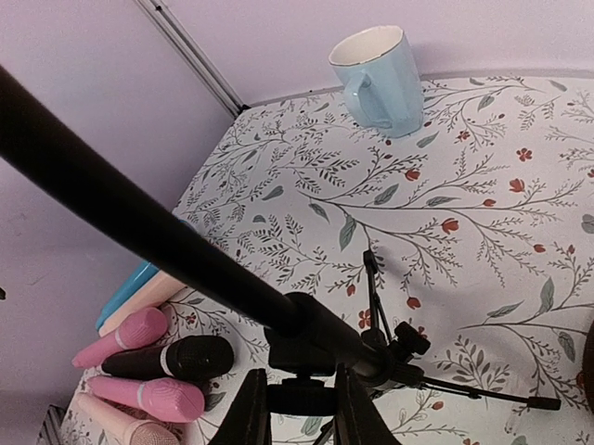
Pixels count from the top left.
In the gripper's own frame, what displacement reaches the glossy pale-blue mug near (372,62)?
Right 2.6 in, up 4.2 in, forward 9.0 in.
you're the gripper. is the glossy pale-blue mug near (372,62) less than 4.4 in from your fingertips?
No.
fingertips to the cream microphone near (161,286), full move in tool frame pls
Left 6.6 in, down 5.4 in, forward 8.9 in.
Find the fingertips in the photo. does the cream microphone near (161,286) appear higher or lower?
Higher.
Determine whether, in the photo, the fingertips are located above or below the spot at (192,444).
Above.
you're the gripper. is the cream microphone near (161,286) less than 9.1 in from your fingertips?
No.
